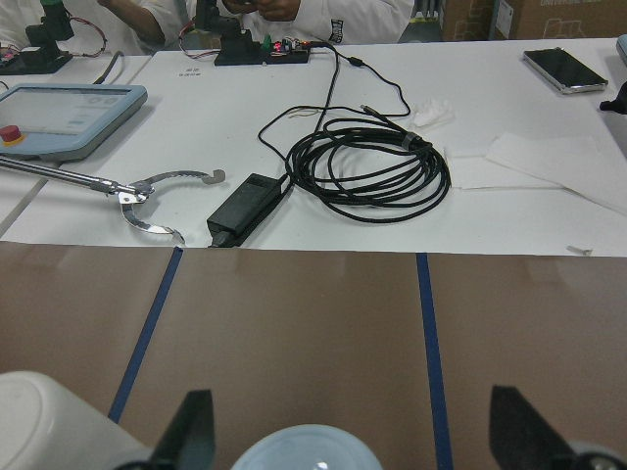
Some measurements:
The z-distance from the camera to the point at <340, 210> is 23.3 in.
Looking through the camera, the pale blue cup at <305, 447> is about 6.3 in away.
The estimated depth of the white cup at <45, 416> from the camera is 6.7 in.
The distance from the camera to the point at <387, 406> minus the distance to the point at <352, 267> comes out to -3.9 in.
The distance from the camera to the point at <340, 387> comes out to 13.5 in.
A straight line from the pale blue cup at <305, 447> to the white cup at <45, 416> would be 3.8 in long.
